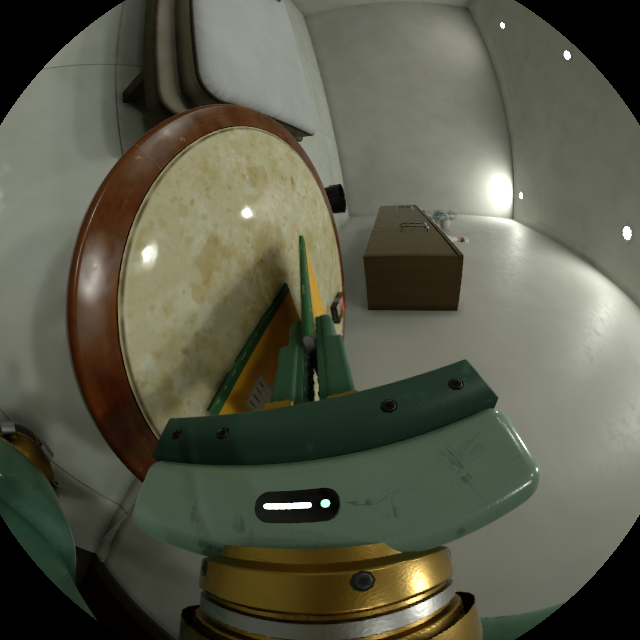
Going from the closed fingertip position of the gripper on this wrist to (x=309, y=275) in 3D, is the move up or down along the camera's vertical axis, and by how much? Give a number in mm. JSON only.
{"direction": "up", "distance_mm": 47}

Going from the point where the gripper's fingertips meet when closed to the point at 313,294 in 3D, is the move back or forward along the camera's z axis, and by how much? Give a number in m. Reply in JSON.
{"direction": "forward", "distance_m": 0.040}

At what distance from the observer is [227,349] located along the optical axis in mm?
190

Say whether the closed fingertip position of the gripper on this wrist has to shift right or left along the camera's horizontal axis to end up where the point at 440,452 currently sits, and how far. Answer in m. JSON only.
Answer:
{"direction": "right", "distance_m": 0.030}

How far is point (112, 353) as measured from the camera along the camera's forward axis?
0.09m

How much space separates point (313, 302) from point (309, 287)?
0.039 ft

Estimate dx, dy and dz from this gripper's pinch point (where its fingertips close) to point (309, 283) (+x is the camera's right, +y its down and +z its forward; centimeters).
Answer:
(-0.4, -3.6, 2.6)

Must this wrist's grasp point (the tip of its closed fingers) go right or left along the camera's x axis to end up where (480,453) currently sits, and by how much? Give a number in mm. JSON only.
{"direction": "right", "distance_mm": 39}

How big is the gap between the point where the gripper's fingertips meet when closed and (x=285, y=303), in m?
0.14

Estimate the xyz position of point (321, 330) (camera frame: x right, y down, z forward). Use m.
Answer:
(0.001, 0.006, 0.129)

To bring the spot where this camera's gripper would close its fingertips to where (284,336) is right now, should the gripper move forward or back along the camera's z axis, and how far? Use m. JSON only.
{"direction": "forward", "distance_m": 0.129}

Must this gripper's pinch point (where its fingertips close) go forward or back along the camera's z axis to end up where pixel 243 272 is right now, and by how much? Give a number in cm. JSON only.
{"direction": "forward", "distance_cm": 5.8}

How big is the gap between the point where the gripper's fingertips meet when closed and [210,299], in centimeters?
9.1

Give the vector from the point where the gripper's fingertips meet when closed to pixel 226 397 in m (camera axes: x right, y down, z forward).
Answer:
(-0.078, 0.061, 0.025)

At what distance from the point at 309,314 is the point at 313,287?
91 millimetres

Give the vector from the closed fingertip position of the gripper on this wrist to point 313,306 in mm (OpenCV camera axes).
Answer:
(-1, -17, 10)

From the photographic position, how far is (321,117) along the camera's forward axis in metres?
1.90

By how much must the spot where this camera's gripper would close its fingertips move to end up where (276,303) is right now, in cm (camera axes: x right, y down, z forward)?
(-4.7, -2.7, 10.9)

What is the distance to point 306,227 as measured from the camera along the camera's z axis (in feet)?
1.17
